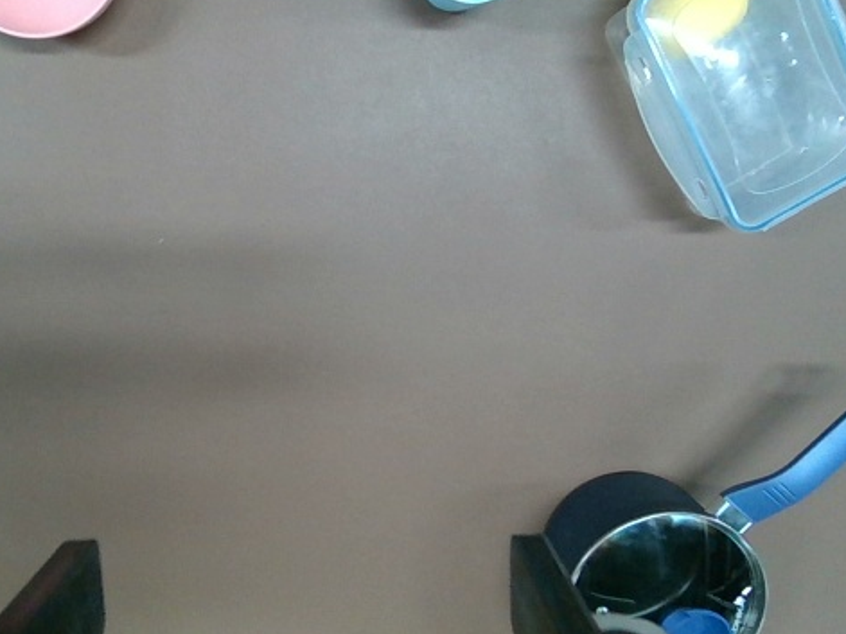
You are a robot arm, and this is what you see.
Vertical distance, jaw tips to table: 43.5cm
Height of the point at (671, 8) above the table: 6.7cm
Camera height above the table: 58.4cm
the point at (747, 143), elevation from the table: 5.5cm
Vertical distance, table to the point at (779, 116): 5.3cm
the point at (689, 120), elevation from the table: 8.1cm
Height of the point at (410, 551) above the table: 0.0cm
